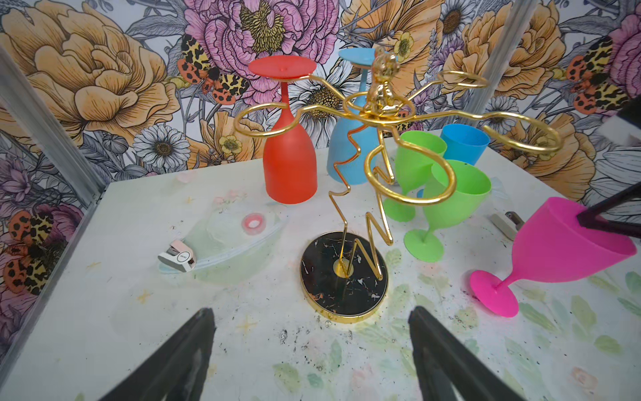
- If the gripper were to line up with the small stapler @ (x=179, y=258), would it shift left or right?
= left
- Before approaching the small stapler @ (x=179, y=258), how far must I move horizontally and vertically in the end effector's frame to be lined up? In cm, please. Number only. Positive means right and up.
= -23.2, -18.8
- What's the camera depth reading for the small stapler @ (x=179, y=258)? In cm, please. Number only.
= 40.0
